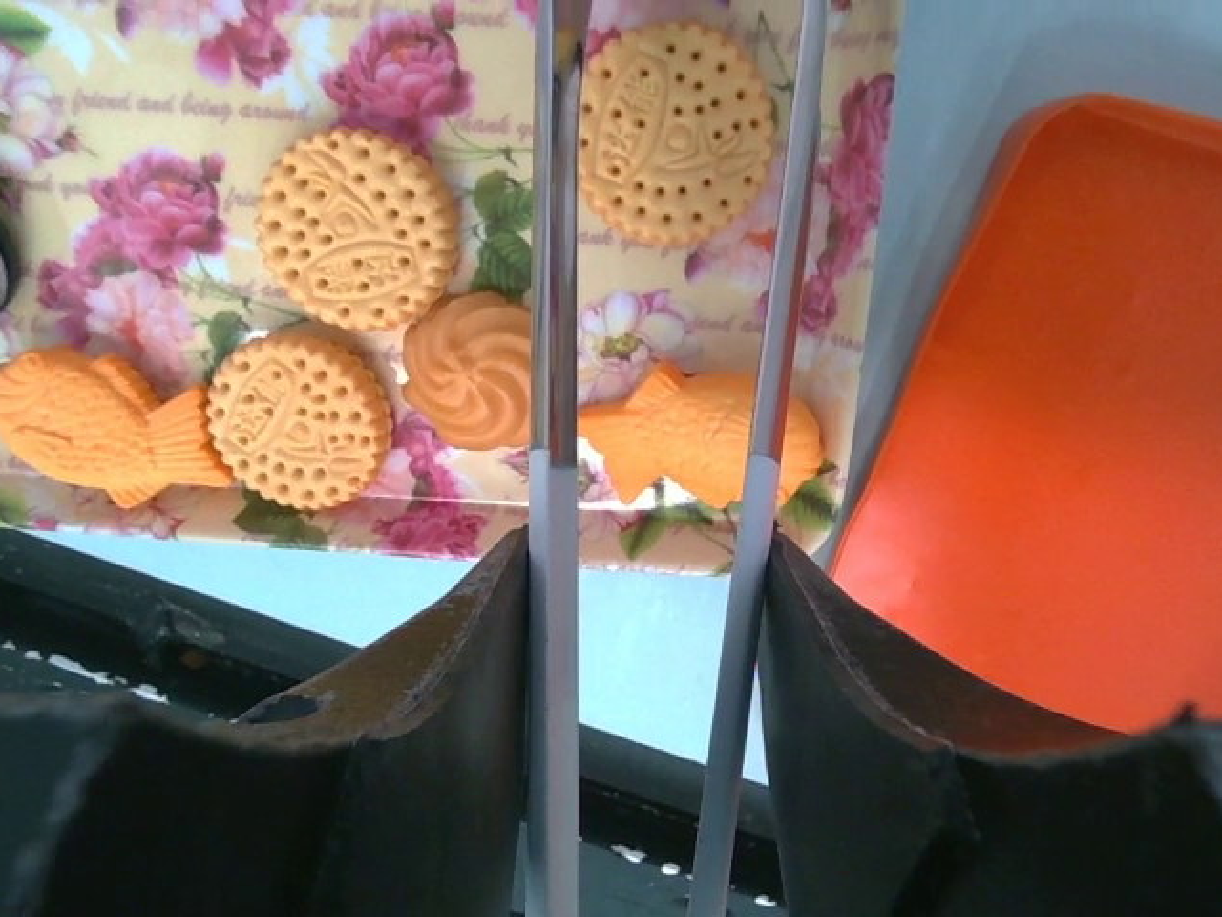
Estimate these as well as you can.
### Is the golden cookie at (356, 209) most distant from the right or left edge of the photo?
Right

### A crop window starts centred on the image; to move it farther from the golden cookie at (356, 209), should it slide right or left?
Right

